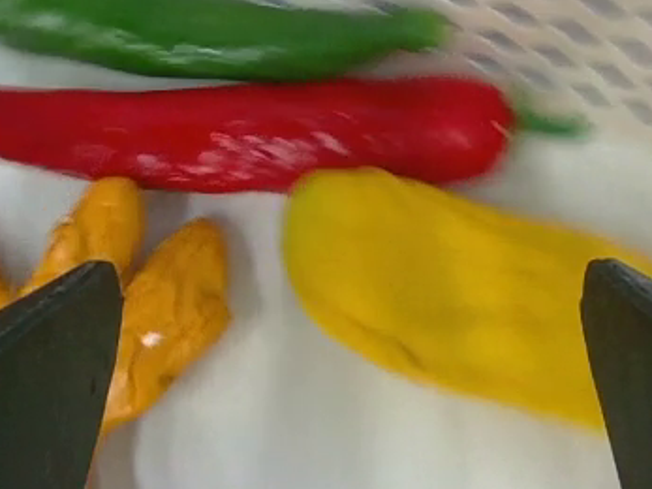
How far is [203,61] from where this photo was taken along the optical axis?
21.0cm

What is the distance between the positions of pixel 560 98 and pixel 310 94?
67 mm

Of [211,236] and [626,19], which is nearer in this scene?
[626,19]

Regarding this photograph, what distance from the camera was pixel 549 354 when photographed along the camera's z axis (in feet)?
0.62

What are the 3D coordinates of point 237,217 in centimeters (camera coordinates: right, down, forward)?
(-2.4, -0.8, 22.9)

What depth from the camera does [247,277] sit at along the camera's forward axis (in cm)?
22.7

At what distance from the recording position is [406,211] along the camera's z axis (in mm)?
195

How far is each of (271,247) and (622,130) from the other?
0.10m

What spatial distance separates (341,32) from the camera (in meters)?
0.20

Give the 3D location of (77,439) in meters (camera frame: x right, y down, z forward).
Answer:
(-0.039, 0.030, 0.131)

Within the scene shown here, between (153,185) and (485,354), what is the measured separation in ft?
0.31

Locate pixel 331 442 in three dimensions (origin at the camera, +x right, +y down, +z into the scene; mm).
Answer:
(2, 53, 222)

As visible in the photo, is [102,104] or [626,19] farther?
[102,104]

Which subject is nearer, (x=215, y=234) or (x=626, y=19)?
(x=626, y=19)

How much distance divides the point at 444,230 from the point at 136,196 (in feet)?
0.26

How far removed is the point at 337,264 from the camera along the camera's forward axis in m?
0.19

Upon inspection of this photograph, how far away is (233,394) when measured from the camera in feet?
0.73

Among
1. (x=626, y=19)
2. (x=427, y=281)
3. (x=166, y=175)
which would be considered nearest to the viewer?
(x=626, y=19)

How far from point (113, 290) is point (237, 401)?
8.5 centimetres

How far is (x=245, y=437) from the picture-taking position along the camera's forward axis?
0.22 meters

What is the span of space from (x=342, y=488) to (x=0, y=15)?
0.496 feet

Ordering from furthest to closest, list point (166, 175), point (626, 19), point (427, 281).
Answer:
point (166, 175)
point (427, 281)
point (626, 19)

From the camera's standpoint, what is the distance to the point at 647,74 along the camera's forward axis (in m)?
0.19
